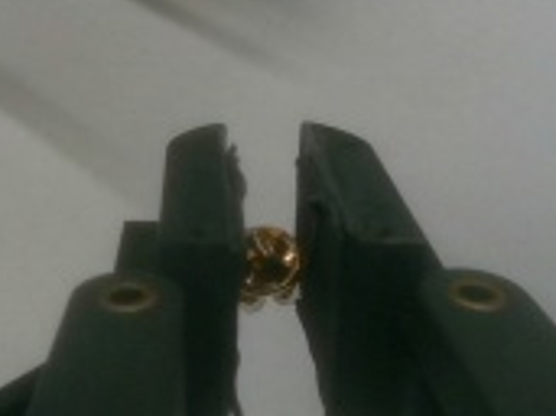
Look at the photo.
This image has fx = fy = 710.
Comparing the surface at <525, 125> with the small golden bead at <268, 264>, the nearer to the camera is the small golden bead at <268, 264>.
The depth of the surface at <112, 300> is 6.3 centimetres.
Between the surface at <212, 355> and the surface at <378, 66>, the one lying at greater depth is the surface at <378, 66>.
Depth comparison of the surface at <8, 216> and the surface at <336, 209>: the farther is the surface at <8, 216>.
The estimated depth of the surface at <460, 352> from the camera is 6.0 centimetres.
